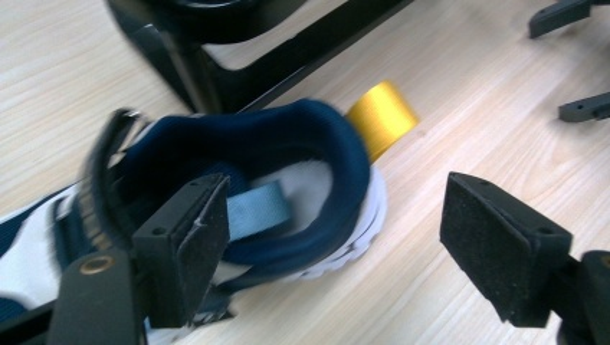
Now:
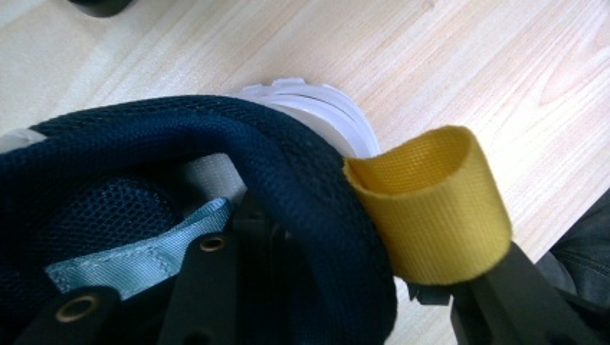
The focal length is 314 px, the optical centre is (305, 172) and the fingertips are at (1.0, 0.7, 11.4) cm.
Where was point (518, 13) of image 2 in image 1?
[488, 139]
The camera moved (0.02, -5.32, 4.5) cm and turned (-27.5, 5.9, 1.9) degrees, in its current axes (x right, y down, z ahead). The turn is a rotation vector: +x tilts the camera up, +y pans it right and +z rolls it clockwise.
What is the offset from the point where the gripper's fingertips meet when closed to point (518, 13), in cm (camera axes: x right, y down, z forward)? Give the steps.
In image 1: (488, 139)
Lens distortion: small
With the camera's turn undone = (488, 139) rotated by (27.5, -5.9, -1.9) degrees = (472, -35)
Parallax in y = -35 - 13 = -48 px
Pixels from centre = -35 - 172 = -207 px
Depth = (focal length * move down - pixels from centre * move ahead) / parallax = (314 * (-5.32) - (-207) * 4.5) / (-48) = (-1670.48 - (-931.5)) / (-48) = -738.98 / (-48) = 15.4 cm
Right of the camera: about 10.6 cm
Down from the camera: about -7.9 cm
From the fingertips = (right, down, depth) - fingertips = (10.6, -7.9, 15.4) - (1.0, 0.7, 11.4) = (9.6, -8.6, 4.0) cm
Between the fingers? no
